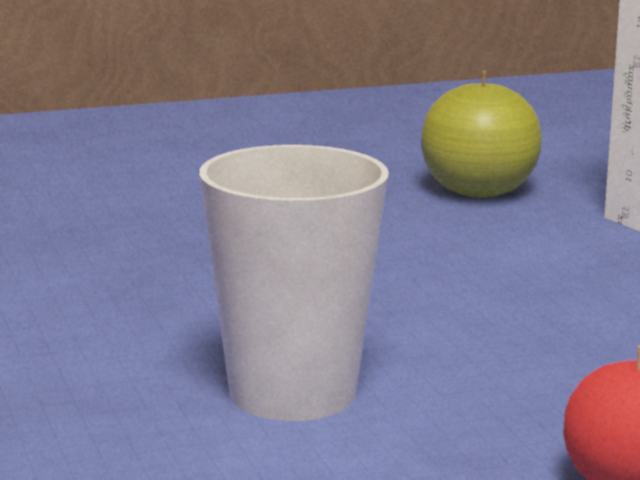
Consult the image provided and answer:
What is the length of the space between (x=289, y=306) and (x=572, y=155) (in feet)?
1.648

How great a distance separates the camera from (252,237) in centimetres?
74.7

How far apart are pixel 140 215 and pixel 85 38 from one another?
0.925ft

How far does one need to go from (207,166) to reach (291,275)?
0.072 m

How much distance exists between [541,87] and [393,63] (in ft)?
0.416

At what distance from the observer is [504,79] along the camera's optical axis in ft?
4.682

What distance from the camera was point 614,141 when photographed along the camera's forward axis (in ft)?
3.454

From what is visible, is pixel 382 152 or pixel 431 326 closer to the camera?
pixel 431 326

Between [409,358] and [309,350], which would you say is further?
[409,358]

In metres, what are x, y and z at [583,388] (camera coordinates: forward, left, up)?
(0.709, -0.113, -0.063)

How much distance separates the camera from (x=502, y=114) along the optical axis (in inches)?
42.33

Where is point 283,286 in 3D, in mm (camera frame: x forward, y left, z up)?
(754, 17, -21)

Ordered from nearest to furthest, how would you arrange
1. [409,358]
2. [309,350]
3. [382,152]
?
[309,350] → [409,358] → [382,152]

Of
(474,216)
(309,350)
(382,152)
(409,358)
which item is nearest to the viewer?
(309,350)

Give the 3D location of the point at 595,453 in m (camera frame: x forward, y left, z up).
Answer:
(0.696, -0.115, -0.089)

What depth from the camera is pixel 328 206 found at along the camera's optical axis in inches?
29.11

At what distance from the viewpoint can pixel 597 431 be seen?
0.694 m

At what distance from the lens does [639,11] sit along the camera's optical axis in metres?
1.014

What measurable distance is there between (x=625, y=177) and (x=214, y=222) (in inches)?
14.85

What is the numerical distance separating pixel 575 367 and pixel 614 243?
198 millimetres

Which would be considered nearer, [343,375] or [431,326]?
[343,375]

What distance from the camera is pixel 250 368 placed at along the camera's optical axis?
2.558 ft

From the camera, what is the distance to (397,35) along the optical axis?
139.0cm
